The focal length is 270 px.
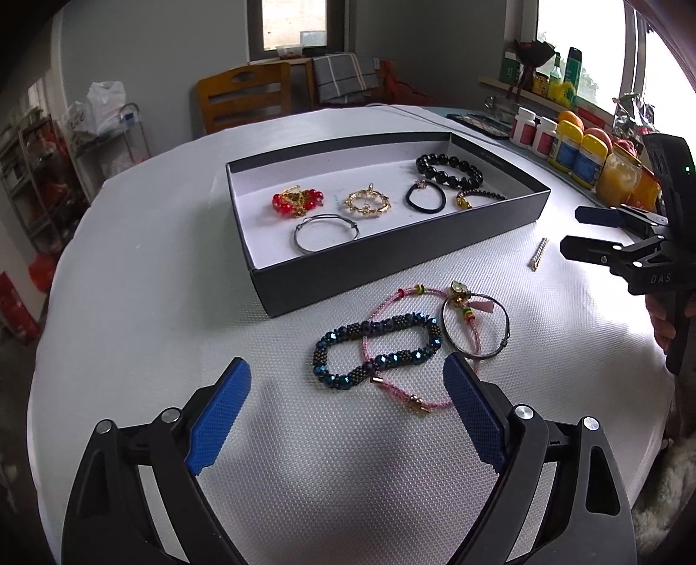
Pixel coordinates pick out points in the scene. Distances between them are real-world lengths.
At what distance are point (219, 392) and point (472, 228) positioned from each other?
193 mm

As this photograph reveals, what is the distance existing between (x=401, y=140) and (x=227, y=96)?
106.1 cm

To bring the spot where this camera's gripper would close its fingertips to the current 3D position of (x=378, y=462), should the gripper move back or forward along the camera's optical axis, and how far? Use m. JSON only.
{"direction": "back", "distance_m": 0.026}

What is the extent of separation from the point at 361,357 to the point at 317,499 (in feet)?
0.258

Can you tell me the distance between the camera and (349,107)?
1.035 metres

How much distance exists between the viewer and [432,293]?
0.172 m

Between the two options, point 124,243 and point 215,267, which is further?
point 124,243

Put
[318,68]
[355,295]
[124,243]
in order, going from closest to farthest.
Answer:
[355,295]
[124,243]
[318,68]

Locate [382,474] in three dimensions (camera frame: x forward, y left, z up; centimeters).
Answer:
(10.1, -1.6, -8.6)

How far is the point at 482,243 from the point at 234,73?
1.230 meters

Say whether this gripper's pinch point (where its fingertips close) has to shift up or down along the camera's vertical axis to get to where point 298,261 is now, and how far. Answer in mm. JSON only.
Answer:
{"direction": "up", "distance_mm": 48}

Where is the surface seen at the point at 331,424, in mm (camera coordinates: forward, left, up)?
(118, 8, -67)

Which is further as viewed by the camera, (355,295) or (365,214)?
(365,214)

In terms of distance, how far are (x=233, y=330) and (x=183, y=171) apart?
1.048 feet

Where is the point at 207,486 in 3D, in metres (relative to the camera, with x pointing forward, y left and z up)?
(0.090, 0.069, -0.098)

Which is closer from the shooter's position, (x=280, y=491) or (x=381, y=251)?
(x=280, y=491)

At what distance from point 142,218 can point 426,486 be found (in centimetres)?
36.3

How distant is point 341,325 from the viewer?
0.155 m

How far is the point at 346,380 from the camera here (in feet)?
0.420

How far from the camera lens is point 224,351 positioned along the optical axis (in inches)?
5.57

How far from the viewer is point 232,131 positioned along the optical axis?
1.468 ft

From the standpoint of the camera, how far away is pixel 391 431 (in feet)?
0.376

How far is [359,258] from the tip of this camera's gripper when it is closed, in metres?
0.056

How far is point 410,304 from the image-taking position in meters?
0.165

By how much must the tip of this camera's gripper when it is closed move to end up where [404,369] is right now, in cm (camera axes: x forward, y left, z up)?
(0.6, -3.0, -0.9)

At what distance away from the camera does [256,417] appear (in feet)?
0.386

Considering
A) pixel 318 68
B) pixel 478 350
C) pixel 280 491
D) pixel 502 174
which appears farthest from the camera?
pixel 318 68
